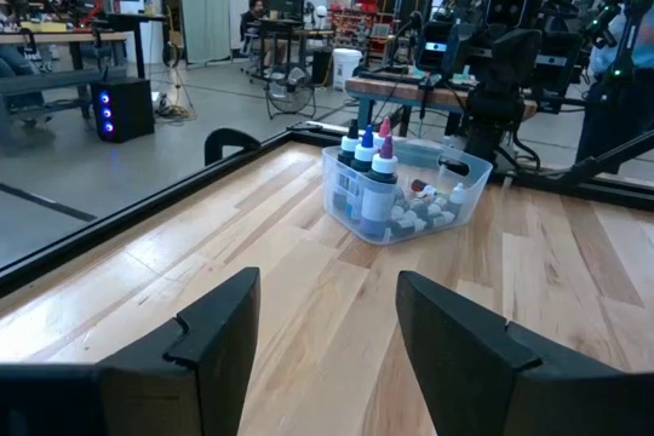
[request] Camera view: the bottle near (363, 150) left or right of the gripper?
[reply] Pretty sure it's right.
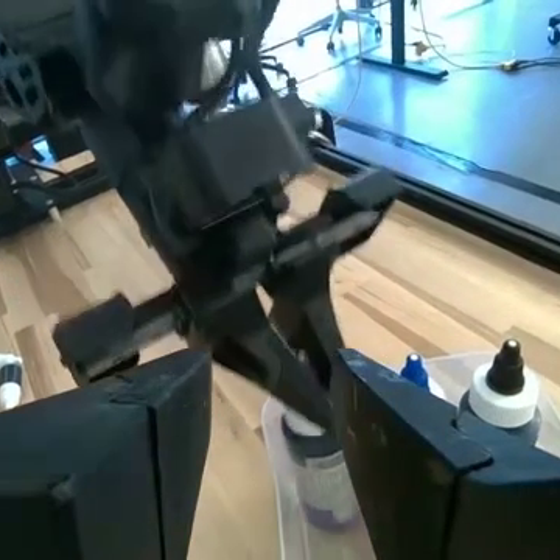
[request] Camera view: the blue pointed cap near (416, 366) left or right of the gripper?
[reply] Pretty sure it's right.
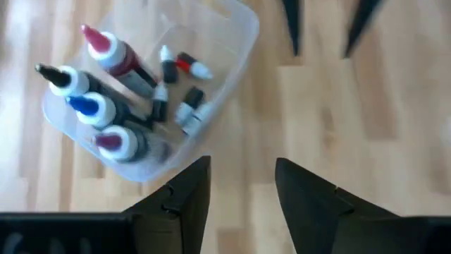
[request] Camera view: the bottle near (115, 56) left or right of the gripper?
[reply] Pretty sure it's left.
